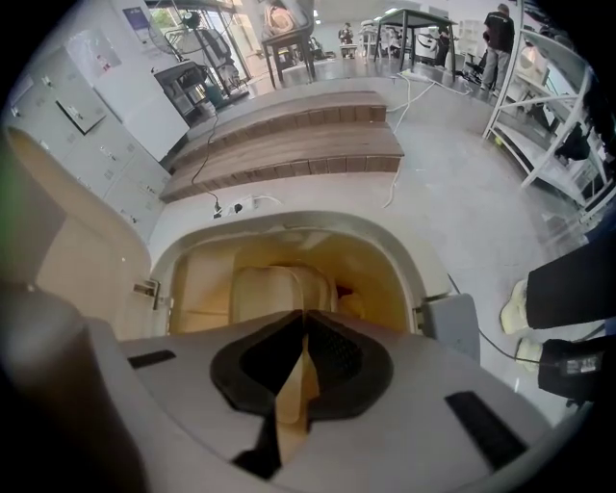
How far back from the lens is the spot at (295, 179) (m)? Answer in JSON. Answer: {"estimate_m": 0.697}
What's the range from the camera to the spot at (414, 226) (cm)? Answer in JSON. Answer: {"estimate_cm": 46.9}
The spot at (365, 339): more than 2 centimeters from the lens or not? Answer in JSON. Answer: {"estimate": true}
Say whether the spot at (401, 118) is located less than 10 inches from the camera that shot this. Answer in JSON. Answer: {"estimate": false}
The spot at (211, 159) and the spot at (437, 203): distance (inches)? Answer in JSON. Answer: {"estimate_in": 54.5}
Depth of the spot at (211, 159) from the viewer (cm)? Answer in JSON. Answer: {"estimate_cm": 87.1}
